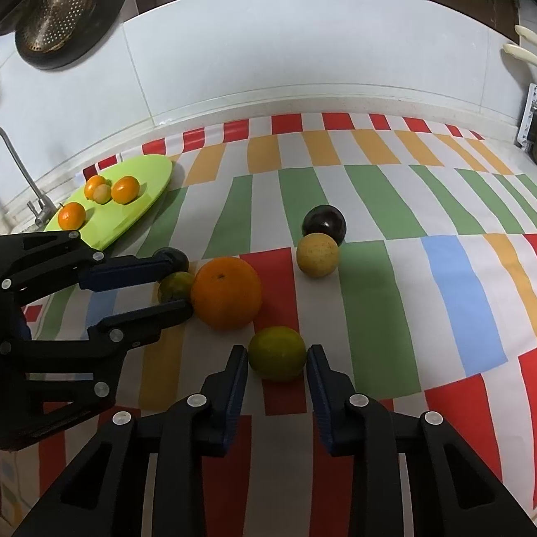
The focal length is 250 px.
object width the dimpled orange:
1.6 inches.
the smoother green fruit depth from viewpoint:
4.5 inches.
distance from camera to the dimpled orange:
5.0 inches.
